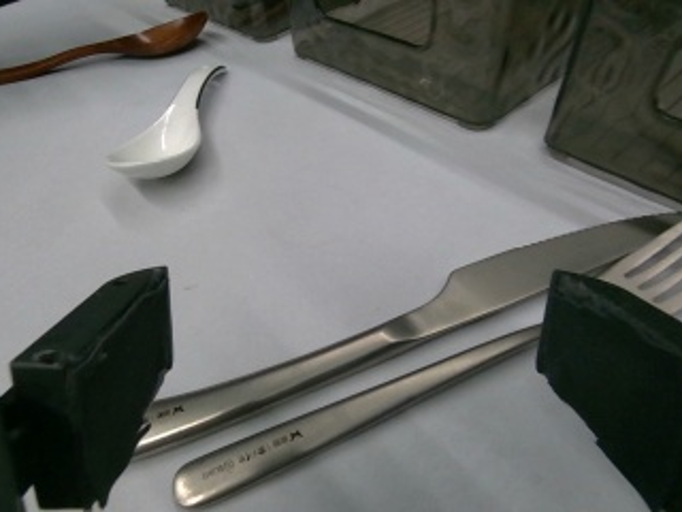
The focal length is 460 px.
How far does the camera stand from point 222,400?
140 millimetres

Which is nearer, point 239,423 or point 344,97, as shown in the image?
point 239,423

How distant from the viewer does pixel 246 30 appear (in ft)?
1.082

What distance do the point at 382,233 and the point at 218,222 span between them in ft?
0.235

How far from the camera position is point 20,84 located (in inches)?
12.52

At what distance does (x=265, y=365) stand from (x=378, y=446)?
4.4 cm

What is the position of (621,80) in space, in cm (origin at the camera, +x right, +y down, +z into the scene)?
(10.2, -6.4, 17.6)

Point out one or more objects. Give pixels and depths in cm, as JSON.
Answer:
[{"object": "knife", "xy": [412, 321], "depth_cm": 15.5}, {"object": "fork", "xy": [452, 374], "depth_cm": 14.1}]

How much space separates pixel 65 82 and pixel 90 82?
0.071 feet

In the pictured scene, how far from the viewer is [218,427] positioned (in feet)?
0.451

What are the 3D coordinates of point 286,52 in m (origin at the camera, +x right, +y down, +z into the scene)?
(-0.037, -0.137, 0.310)

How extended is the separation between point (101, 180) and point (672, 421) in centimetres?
24.3

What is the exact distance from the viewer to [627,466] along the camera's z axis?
7.6cm

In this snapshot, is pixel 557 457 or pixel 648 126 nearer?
pixel 557 457

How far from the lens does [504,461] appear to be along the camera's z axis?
0.126 metres

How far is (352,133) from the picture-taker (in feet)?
0.781

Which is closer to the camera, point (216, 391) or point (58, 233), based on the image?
point (216, 391)

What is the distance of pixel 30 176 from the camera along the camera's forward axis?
23.8 cm
